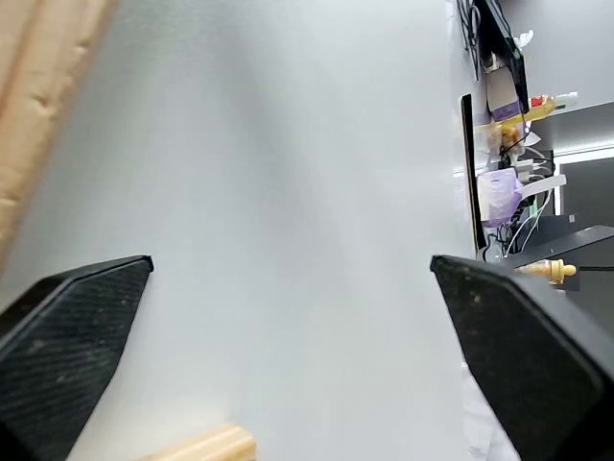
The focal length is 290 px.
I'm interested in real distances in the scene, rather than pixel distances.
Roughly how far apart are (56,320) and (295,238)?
104 mm

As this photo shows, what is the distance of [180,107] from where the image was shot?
0.106m

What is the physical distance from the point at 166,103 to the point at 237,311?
0.082m

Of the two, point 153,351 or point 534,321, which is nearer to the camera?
point 534,321

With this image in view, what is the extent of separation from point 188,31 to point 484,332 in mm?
139

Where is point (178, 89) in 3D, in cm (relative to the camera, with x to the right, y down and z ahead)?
(-4.4, -5.7, 10.5)

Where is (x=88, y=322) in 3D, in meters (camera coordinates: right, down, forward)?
(-0.049, 0.017, 0.067)

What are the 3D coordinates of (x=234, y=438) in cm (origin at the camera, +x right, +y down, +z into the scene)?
(-2.3, 6.6, 10.1)

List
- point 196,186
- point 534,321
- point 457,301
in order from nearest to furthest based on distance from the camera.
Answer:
point 534,321 < point 457,301 < point 196,186

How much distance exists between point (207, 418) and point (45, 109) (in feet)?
0.352

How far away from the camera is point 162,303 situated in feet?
0.323

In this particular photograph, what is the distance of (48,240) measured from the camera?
7.6cm

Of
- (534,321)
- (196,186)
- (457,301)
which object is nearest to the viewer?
(534,321)

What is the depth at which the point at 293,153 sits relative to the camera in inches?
5.96

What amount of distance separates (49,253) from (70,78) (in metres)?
0.045

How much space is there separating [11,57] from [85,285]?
0.054 m

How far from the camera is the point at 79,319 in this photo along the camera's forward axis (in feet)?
0.212

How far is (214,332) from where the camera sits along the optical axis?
11.2 cm

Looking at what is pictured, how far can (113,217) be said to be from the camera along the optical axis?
0.088m

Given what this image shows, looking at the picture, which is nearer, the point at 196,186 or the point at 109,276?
the point at 109,276

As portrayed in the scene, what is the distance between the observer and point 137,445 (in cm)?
9.1

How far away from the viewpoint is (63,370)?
61 mm

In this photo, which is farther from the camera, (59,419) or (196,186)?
(196,186)
